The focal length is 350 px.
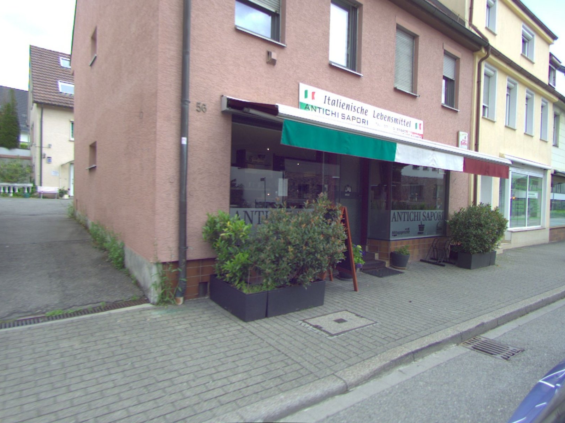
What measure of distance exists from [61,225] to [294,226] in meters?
7.25

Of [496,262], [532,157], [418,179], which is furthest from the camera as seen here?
[532,157]

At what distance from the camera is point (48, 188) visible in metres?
23.1

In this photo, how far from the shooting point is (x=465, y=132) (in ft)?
31.8

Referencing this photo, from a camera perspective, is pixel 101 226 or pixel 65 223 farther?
pixel 65 223

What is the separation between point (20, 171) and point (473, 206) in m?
26.2

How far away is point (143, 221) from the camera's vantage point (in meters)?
4.90

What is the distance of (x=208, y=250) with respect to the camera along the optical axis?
195 inches

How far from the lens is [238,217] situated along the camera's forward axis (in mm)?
4658

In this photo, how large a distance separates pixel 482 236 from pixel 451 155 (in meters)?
2.41

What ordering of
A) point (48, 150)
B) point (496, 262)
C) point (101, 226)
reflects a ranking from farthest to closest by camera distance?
point (48, 150) > point (496, 262) > point (101, 226)

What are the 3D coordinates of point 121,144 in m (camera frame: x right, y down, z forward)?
(-2.76, -1.11, 5.89)

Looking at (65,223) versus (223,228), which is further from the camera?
(65,223)

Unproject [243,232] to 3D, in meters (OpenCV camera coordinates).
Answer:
(-0.50, 0.26, 4.49)

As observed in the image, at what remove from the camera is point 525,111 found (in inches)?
491

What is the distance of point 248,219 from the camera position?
5.46 m

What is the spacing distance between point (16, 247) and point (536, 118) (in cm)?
1630

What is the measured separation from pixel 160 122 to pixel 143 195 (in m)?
1.07

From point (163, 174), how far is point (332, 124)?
229 cm

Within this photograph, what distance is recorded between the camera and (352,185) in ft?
26.7

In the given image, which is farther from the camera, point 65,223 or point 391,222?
point 65,223

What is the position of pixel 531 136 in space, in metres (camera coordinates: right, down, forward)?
(8.91, -2.59, 12.89)

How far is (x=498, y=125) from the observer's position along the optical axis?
1103 cm
